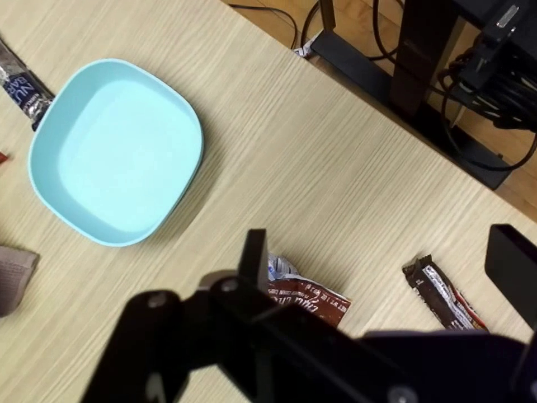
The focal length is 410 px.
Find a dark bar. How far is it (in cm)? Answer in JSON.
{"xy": [445, 294], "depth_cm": 40.5}
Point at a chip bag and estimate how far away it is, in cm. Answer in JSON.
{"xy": [311, 294], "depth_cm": 39.2}
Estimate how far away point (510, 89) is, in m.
0.419
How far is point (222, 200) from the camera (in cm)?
45.7
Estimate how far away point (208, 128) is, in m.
0.465
